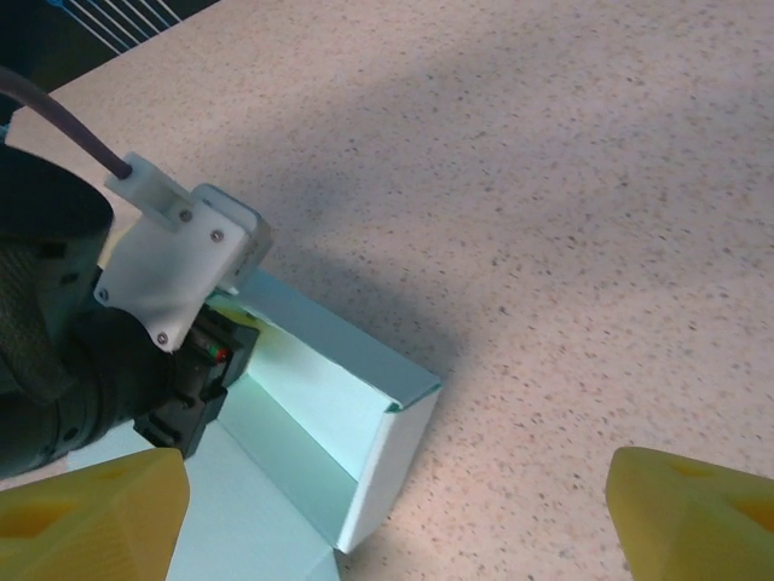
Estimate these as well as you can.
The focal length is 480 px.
Looking at the image, is the box located at [299, 469] situated on the gripper's left or right?
Answer: left
How far must I push the gripper forward so the fingertips line up with the box located at [299, 469]? (in m)
Answer: 0.150
